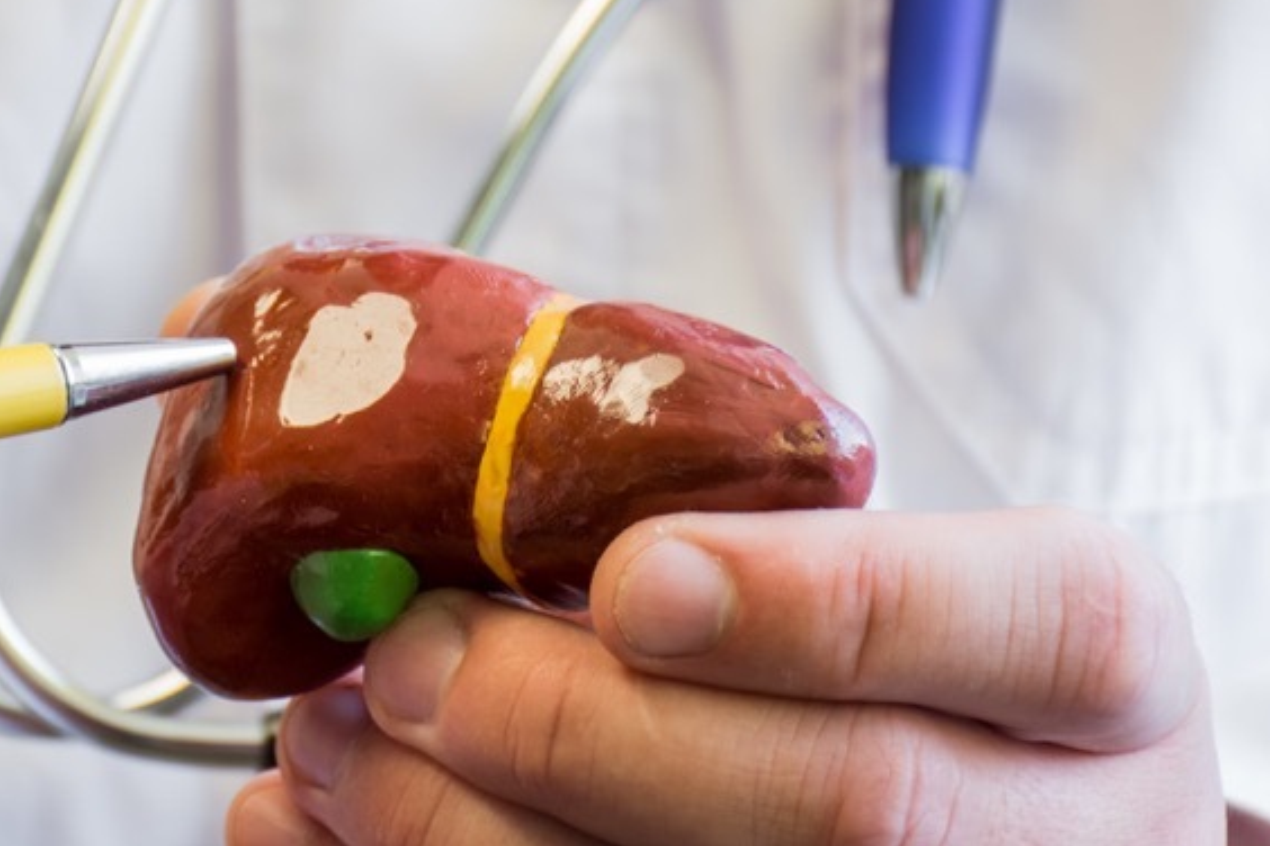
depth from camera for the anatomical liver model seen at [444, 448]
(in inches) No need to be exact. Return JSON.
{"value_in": 13}
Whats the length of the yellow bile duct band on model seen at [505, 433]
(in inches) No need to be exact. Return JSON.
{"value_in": 1}
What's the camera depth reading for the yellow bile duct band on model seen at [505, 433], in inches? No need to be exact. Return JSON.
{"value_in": 13}
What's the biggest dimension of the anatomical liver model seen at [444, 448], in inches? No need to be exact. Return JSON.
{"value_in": 3}
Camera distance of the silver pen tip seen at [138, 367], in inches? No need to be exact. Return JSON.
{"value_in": 13}
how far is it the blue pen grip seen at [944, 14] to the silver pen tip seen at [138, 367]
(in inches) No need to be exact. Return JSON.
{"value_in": 5}
